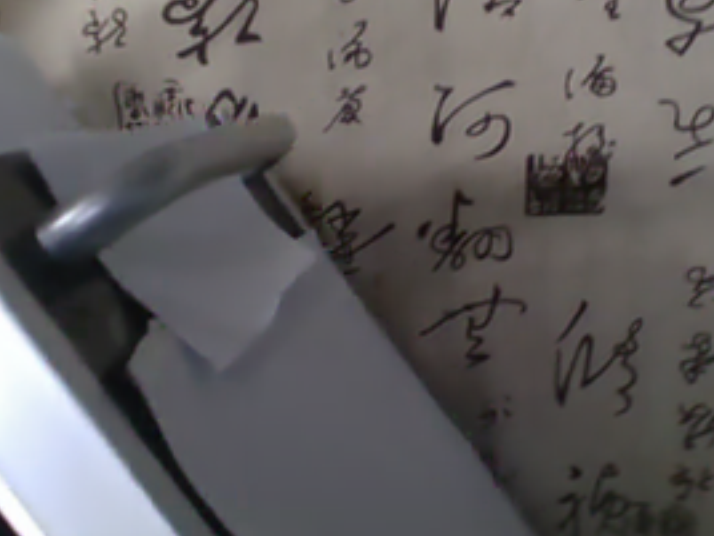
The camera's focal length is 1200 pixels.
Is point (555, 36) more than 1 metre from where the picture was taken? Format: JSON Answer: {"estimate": false}
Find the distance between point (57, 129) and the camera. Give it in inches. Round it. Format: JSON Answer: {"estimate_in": 17}
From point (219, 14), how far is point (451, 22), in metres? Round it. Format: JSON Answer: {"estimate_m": 0.09}
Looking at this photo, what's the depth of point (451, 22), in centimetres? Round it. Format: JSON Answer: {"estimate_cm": 46}
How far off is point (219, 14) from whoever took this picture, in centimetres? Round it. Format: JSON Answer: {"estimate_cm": 47}
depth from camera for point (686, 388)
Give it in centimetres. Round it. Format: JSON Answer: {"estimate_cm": 47}
